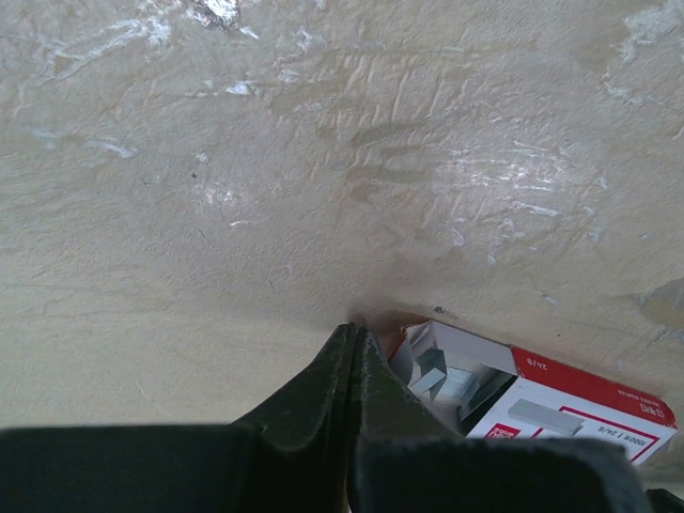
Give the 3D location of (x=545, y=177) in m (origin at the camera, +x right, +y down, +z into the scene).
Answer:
(0.055, -0.021, 0.119)

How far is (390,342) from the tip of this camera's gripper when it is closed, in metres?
0.014

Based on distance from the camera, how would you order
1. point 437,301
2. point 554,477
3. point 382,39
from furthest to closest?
1. point 437,301
2. point 382,39
3. point 554,477

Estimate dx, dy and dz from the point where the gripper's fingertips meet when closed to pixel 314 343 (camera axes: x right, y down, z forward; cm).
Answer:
(-1.4, 0.4, 0.9)

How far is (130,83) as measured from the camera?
11.5 centimetres

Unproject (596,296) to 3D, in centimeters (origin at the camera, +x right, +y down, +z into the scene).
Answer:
(8.1, 1.3, 13.8)

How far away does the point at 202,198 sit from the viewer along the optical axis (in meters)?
0.131

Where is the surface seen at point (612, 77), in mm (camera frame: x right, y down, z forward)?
(64, -43, 104)

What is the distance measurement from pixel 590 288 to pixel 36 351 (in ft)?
0.619

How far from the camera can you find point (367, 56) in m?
0.107

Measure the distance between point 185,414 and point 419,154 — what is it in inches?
5.35

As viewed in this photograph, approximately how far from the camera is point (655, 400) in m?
0.158

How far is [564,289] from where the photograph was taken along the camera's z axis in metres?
0.138

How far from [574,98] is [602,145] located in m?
0.015

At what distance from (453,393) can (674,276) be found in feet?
0.263

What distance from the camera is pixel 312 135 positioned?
0.388ft

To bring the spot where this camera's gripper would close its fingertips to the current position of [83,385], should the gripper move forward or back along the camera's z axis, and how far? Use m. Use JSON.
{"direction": "forward", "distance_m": 0.029}

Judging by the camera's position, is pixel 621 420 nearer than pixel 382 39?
No

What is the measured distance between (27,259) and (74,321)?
0.025m

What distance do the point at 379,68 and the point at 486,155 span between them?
3.5 centimetres

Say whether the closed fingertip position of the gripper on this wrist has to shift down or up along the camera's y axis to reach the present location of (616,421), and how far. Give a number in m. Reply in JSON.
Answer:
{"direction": "down", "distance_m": 0.031}

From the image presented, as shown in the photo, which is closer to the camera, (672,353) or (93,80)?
(93,80)

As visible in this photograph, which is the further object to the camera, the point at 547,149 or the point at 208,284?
the point at 208,284

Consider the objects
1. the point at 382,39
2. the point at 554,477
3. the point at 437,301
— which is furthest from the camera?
the point at 437,301

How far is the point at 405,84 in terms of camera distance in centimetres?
10.9

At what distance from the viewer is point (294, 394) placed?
0.298 ft

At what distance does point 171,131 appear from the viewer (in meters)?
0.121
